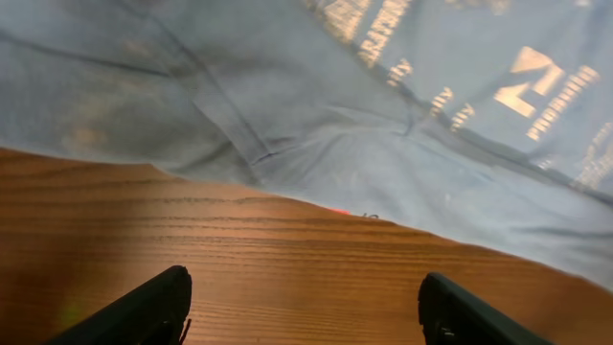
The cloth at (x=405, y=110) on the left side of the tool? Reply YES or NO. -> NO
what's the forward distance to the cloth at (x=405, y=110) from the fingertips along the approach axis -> It's 133 mm.
